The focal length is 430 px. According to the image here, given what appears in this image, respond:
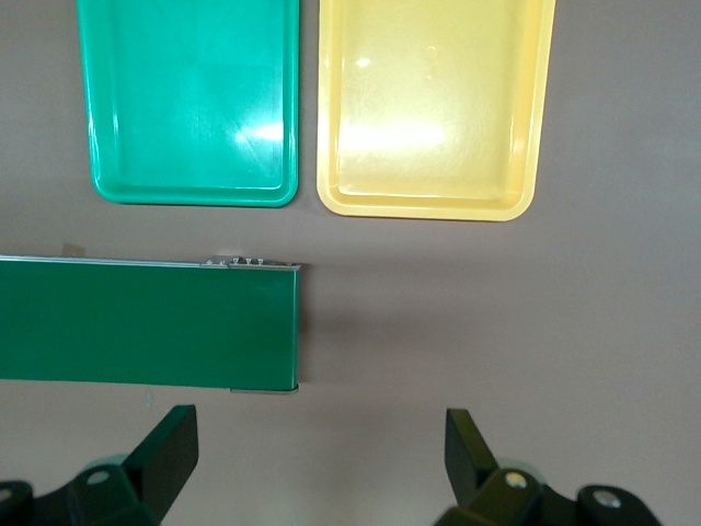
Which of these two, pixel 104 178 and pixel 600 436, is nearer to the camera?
pixel 104 178

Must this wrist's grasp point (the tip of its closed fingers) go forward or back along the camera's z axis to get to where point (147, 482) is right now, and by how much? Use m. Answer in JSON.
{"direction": "back", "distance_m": 0.049}

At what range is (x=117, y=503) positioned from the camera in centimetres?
9.6

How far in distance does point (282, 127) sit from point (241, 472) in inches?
19.27

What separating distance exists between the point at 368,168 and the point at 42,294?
1.373 feet

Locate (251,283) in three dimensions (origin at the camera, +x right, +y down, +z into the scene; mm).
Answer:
(-119, 21, 493)

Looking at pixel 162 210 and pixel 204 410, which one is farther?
pixel 204 410

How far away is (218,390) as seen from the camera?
1.946 ft

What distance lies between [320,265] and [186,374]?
212 millimetres

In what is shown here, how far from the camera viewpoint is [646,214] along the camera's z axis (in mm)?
547

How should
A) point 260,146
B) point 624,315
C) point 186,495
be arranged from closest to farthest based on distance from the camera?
point 260,146, point 624,315, point 186,495

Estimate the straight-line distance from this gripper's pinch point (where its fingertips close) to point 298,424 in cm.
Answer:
47.4

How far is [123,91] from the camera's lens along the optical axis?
0.520 metres

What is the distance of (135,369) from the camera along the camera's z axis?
0.510m

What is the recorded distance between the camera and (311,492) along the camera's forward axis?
2.041ft

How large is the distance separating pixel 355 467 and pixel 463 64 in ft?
1.851

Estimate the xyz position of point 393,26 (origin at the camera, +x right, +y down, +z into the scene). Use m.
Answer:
(0.048, -0.286, 0.505)

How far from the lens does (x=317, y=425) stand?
60.2 centimetres

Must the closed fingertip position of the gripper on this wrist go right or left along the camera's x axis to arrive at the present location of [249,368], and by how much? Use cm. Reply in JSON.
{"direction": "left", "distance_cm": 11.5}

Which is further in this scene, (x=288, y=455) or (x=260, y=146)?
(x=288, y=455)

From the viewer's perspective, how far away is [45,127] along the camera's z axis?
20.81 inches

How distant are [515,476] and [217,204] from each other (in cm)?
48.5

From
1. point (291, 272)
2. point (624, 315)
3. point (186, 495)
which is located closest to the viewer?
point (291, 272)

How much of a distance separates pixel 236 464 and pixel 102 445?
0.195 meters

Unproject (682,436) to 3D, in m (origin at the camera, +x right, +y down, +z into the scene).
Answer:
(0.474, 0.247, 0.604)

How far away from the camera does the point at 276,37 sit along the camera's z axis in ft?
1.667

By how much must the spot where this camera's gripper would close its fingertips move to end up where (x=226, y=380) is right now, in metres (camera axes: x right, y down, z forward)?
(-0.144, 0.081, 0.350)
